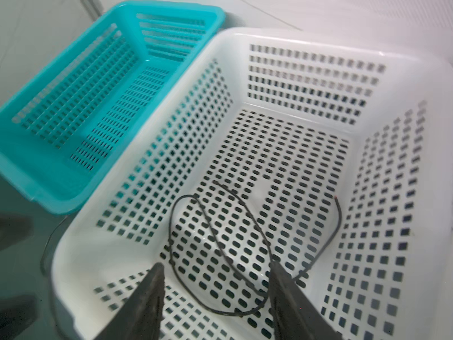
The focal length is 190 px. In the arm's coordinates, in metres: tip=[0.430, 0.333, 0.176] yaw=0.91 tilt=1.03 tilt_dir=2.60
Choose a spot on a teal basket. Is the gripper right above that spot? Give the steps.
Teal basket: at (54, 139)
Spot straight below the gripper: (238, 282)
Gap right in the picture ≈ -0.326 m
Gap up in the picture ≈ 0.218 m
Picture right, in the arm's axes = (cos(yaw), sin(yaw)) = (cos(0.91), sin(0.91)) = (0.614, 0.790)
Picture up, in the arm's axes = (-sin(yaw), cos(yaw)) = (-0.790, 0.614)
Move = gap right * picture right + gap up * picture up = -0.326 * (0.614, 0.790) + 0.218 * (-0.790, 0.614) = (-0.372, -0.124) m
Goal = tip + move = (0.430, 0.333) + (-0.372, -0.124) = (0.058, 0.209) m
Length of the move = sqrt((-0.372)^2 + (-0.124)^2) = 0.392 m
Lined up (within 0.02 m)? 0.392 >= 0.02, so no
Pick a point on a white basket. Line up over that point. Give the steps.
White basket: at (301, 117)
Spot straight below the gripper: (238, 282)
Gap right in the picture ≈ 0.115 m
Gap up in the picture ≈ 0.209 m
Picture right, in the arm's axes = (cos(yaw), sin(yaw)) = (cos(0.91), sin(0.91)) = (0.614, 0.790)
Picture up, in the arm's axes = (-sin(yaw), cos(yaw)) = (-0.790, 0.614)
Move = gap right * picture right + gap up * picture up = 0.115 * (0.614, 0.790) + 0.209 * (-0.790, 0.614) = (-0.095, 0.219) m
Goal = tip + move = (0.430, 0.333) + (-0.095, 0.219) = (0.335, 0.552) m
Length of the move = sqrt((-0.095)^2 + 0.219^2) = 0.239 m
Lined up to begin with (within 0.02 m)? 0.239 >= 0.02, so no
